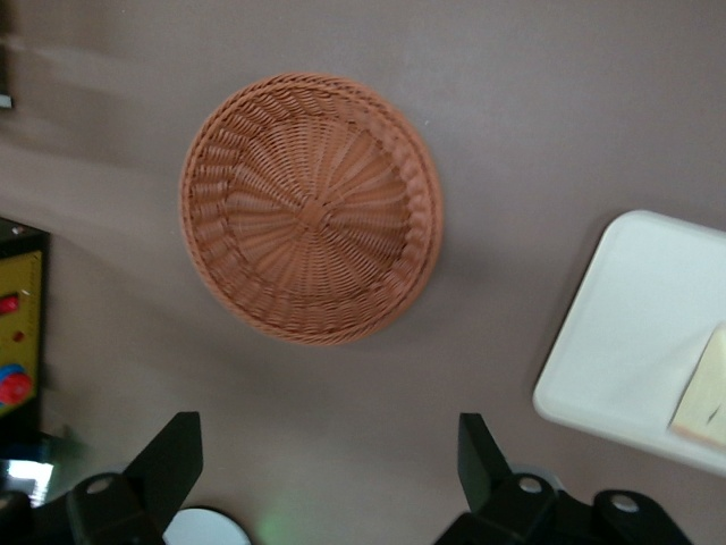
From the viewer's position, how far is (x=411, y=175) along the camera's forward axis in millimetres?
465

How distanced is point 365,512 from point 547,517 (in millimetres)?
617

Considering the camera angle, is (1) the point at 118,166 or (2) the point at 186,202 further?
(1) the point at 118,166

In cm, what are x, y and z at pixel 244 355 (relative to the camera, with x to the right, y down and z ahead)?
(-16.5, 10.5, 59.5)

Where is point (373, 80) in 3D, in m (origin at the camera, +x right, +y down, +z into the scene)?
(0.008, -0.216, 0.478)

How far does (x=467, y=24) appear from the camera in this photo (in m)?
0.45

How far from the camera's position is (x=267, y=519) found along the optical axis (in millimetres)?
667

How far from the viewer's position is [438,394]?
1.867 feet

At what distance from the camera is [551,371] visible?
21.12 inches

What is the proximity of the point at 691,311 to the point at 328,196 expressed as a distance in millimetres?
432

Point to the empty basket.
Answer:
(312,209)

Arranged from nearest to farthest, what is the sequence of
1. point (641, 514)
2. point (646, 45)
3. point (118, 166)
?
1. point (641, 514)
2. point (646, 45)
3. point (118, 166)

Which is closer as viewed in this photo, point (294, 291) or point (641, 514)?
point (641, 514)

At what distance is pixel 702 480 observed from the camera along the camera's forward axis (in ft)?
1.80

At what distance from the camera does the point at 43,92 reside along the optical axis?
53.6 cm

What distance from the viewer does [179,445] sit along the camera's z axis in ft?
0.43

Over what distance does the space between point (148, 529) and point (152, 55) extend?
0.56 metres

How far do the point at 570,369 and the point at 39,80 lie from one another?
2.413 ft
